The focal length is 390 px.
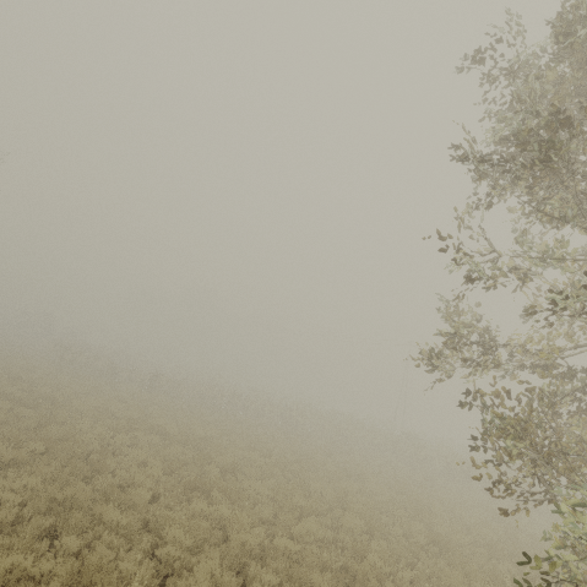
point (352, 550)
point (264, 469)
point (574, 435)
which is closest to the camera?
point (574, 435)

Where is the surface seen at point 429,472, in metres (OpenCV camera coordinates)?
(8.31, 11.03, 23.74)

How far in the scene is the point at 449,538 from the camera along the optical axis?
40.8 ft

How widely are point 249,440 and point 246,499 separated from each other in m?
8.60

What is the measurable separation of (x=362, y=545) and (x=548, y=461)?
5440mm

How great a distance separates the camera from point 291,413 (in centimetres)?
3031

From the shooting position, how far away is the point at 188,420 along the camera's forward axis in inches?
808

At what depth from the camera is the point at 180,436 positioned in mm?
15837

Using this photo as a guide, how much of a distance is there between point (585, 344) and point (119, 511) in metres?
9.51

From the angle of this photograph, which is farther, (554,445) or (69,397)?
(69,397)

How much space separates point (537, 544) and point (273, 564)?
495 inches

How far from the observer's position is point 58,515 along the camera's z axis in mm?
7786

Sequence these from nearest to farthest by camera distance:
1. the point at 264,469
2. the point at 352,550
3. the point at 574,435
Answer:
the point at 574,435 → the point at 352,550 → the point at 264,469

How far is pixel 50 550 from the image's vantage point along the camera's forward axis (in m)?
6.51

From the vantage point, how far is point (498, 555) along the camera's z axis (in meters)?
11.9

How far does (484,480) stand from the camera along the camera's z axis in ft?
82.2

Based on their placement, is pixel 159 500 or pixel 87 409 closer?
pixel 159 500

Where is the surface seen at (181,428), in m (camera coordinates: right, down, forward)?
(-5.18, 6.30, 17.93)

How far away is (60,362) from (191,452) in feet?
67.0

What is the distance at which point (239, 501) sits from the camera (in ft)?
34.8

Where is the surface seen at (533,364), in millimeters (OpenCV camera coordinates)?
(4374, 1319, 7151)

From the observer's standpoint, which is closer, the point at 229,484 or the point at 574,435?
the point at 574,435
